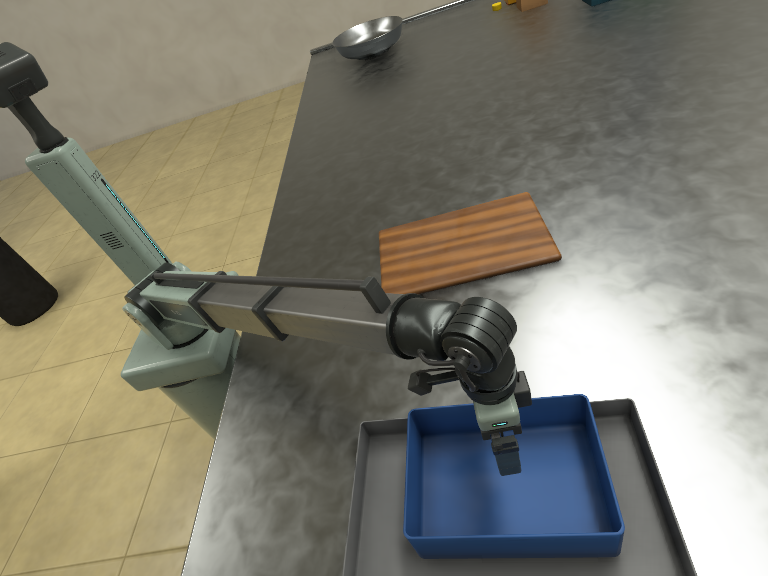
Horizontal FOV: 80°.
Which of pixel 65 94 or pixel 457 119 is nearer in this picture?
pixel 457 119

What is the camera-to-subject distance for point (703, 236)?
97.0cm

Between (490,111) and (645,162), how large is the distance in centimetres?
62.4

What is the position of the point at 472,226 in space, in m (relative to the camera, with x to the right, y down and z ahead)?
(0.227, -0.158, 1.182)

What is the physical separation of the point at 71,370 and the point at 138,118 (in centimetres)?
420.6

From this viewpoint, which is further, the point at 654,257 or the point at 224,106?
the point at 224,106

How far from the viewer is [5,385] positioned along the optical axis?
287.2cm

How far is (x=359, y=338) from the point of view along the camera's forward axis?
24.47 inches

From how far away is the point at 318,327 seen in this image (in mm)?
677

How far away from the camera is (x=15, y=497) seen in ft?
7.209

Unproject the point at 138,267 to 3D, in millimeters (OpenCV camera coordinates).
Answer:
(-704, -59, 1322)

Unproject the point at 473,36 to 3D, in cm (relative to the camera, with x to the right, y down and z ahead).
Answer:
(44.2, -124.3, 227.8)

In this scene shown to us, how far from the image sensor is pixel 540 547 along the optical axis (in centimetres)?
60.7

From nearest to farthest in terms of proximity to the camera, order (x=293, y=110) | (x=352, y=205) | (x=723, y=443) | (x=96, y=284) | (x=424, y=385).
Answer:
(x=424, y=385)
(x=723, y=443)
(x=352, y=205)
(x=96, y=284)
(x=293, y=110)

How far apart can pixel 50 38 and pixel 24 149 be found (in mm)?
1624

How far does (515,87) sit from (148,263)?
141.6 cm

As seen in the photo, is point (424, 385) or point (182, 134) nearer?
point (424, 385)

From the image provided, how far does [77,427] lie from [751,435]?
281.2 centimetres

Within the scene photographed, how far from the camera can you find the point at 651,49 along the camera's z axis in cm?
164.0

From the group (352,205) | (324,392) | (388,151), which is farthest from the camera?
(388,151)

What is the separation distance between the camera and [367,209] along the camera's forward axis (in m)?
1.421

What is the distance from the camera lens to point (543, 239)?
3.519 ft

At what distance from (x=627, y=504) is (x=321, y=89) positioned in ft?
7.421
